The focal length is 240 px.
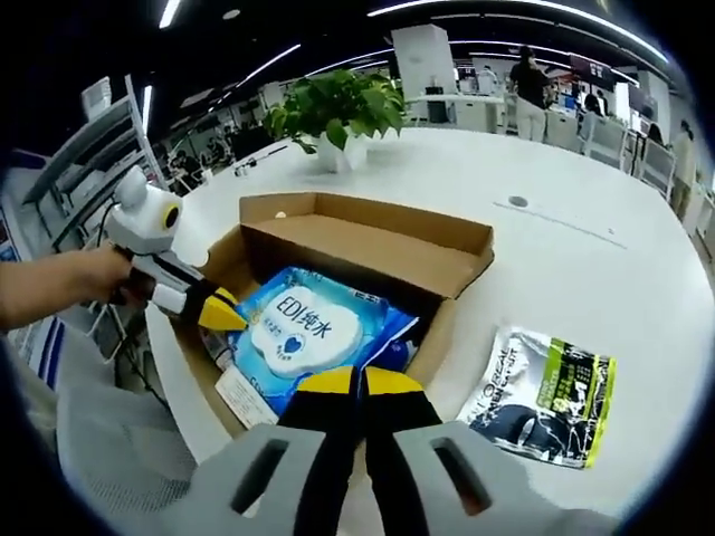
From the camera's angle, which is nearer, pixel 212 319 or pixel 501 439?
pixel 501 439

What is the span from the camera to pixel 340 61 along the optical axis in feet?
14.505

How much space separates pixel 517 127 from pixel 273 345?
2.923 m

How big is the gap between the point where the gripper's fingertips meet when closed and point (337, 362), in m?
0.031

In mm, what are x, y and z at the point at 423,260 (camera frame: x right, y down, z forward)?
(61, -3, 217)

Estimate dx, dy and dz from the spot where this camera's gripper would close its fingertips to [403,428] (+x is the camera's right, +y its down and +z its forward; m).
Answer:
(0.002, -0.005, -0.069)

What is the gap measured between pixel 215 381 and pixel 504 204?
0.483 metres

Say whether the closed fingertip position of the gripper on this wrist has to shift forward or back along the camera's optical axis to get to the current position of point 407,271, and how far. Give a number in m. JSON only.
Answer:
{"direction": "forward", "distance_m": 0.054}

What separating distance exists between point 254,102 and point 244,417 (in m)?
6.978

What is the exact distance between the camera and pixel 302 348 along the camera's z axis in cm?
15.7

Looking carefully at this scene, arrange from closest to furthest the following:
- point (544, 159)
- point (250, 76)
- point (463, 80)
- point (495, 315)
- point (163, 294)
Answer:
point (163, 294) < point (495, 315) < point (544, 159) < point (463, 80) < point (250, 76)

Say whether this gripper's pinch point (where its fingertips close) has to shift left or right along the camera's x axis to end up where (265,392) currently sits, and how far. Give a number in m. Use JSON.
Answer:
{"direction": "left", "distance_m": 0.079}

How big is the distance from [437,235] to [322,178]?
17.17 inches

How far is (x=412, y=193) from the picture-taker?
1.448 ft

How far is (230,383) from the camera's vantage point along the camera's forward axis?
15.0cm

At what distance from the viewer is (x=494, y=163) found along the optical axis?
0.495 meters

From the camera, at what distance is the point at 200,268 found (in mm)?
264

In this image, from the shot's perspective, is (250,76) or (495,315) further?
(250,76)

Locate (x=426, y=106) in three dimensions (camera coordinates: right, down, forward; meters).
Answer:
(1.336, -3.129, 3.784)

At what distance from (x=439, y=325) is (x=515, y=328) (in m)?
0.132

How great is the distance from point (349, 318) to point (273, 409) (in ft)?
0.283

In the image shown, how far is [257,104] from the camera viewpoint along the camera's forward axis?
482.0 cm

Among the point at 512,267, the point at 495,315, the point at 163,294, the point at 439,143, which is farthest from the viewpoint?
the point at 439,143

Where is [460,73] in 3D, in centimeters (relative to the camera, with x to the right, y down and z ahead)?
(233.4, -437.7, 367.8)

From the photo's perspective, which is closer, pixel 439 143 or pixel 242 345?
pixel 242 345

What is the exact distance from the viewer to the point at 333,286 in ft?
0.645

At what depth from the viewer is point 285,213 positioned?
0.365 meters
